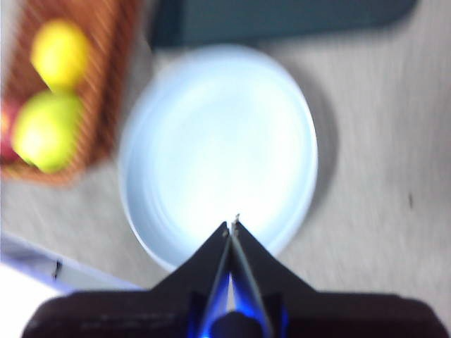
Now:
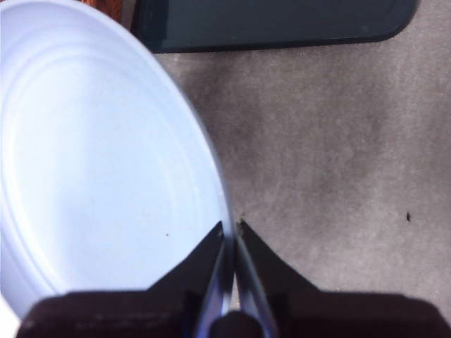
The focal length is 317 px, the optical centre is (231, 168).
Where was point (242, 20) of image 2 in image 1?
[249, 14]
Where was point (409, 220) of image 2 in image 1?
[411, 203]
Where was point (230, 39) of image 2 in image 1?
[238, 33]
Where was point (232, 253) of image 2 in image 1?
on the gripper
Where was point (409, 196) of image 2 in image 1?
[411, 180]
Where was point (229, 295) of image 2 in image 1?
moved
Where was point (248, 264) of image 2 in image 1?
on the gripper
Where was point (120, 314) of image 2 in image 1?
on the gripper
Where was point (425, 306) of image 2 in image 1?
on the gripper
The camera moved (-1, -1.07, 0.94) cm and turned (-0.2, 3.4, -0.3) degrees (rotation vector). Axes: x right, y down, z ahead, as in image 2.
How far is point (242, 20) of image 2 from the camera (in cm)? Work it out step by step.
Match in image 1: (249, 14)
Lens distortion: small
Without the rotation = (249, 14) rotated by (0.2, -3.4, 0.3) degrees = (231, 13)
Disparity in x = 231 - 242 = -11 px
Pixels from centre = 231 - 231 = 0 px
Depth = (focal length · move right - pixels from centre · move ahead) / disparity = (317 · (-1) - 0 · 0.94) / (-11) = (-317 - 0) / (-11) = -317 / (-11) = 28.8 cm
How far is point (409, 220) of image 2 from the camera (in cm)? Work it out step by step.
Match in image 1: (411, 203)
Lens distortion: small
Without the rotation = (411, 203) rotated by (0.2, -3.4, 0.3) degrees = (387, 202)
Disparity in x = 387 - 409 = -22 px
Pixels from centre = 387 - 231 = 156 px
Depth = (focal length · move right - pixels from centre · move ahead) / disparity = (317 · (-1) - 156 · 0.94) / (-22) = (-317 - 146.64) / (-22) = -463.64 / (-22) = 21.1 cm
